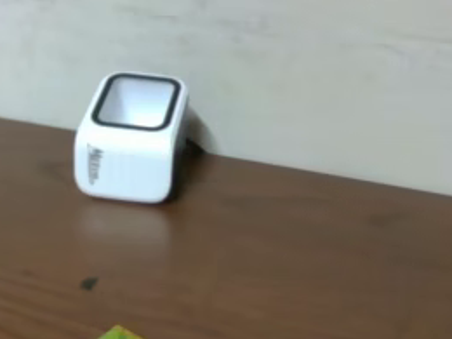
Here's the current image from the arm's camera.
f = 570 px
After exchanging the two side halves of this picture, would the left half contain the white scanner?
=> No
Suppose the lens faces north horizontally: is the white scanner more to the east or west of the image centre?
=> West
